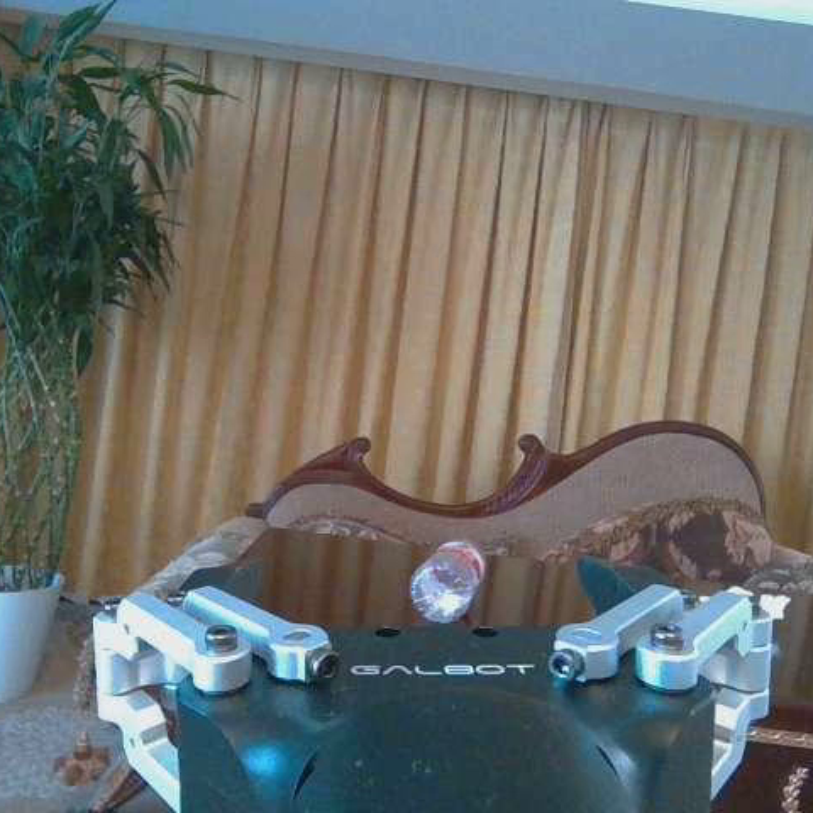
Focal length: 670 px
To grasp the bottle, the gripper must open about 61 mm.
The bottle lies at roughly 668 mm from the camera.
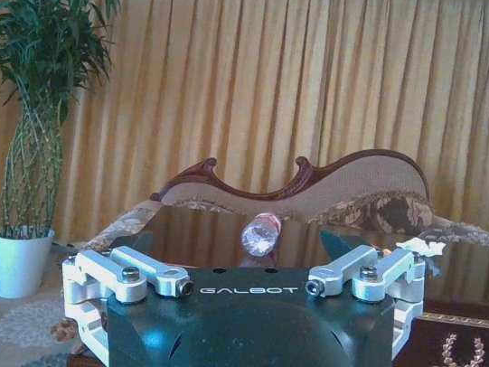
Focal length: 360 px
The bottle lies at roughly 663 mm from the camera.
